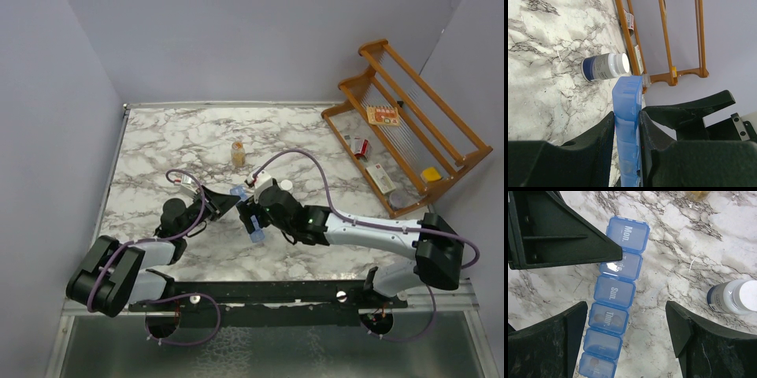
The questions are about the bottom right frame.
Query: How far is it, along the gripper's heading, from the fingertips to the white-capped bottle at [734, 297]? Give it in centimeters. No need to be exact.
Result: 3 centimeters
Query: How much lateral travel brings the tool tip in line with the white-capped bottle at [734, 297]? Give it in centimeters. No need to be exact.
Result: 14 centimeters right
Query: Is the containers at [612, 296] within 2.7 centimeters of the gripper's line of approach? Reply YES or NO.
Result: YES
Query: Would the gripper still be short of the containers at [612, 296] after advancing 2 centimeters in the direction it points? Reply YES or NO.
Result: NO
